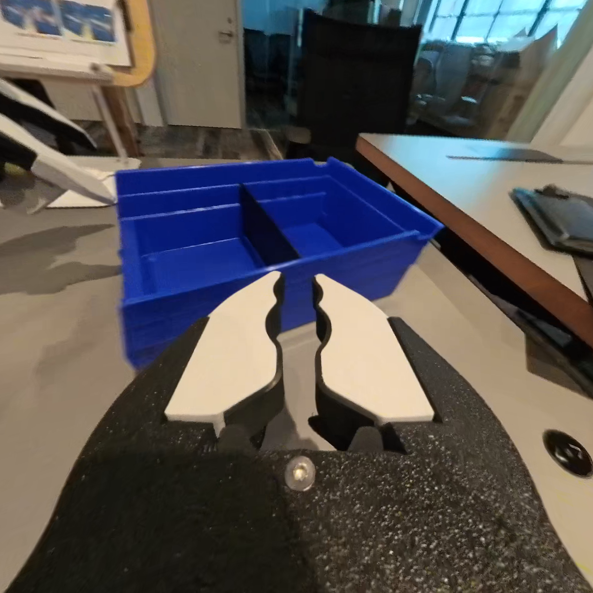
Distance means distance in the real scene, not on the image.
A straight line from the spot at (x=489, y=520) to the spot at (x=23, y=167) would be 29.8 cm long.
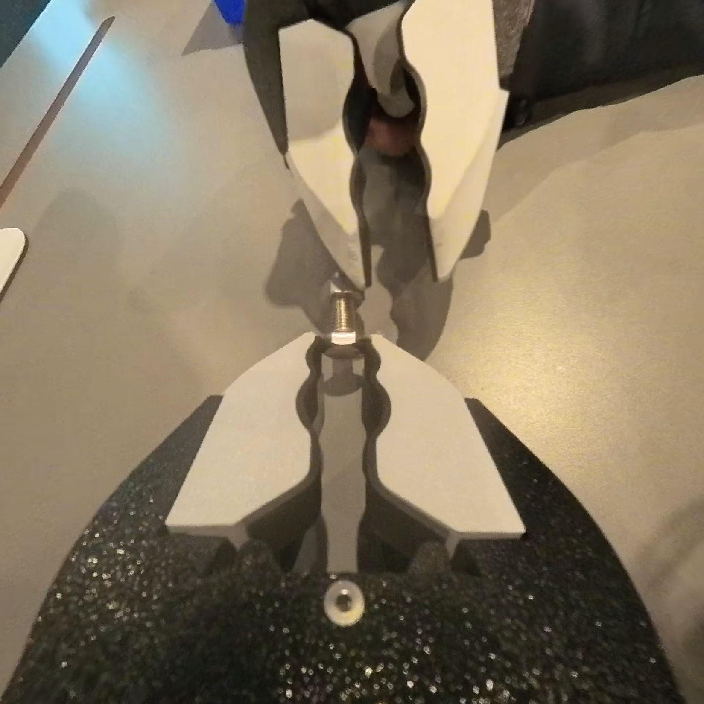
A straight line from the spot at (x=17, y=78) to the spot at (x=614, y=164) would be 64.2 cm long.
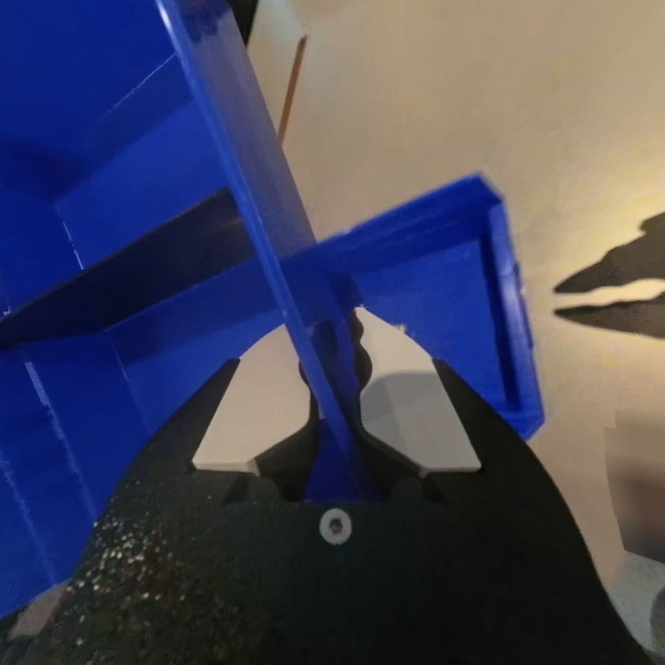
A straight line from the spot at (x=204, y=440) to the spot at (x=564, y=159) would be 39.1 cm long.
